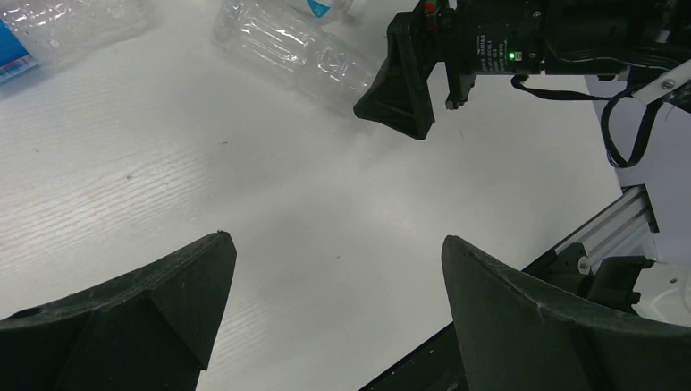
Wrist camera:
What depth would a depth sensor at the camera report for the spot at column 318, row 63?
approximately 17.3 inches
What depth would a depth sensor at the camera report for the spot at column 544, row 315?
approximately 2.9 inches
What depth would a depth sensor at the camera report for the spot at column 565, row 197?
approximately 23.7 inches
